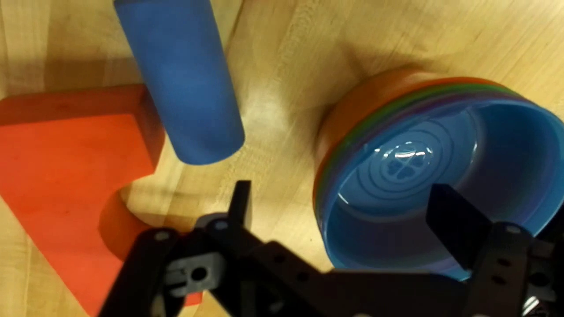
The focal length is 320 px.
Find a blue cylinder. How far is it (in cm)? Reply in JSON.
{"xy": [169, 27], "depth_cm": 12.6}
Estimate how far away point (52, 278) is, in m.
0.253
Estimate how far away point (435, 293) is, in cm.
8.6
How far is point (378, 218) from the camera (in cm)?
21.4
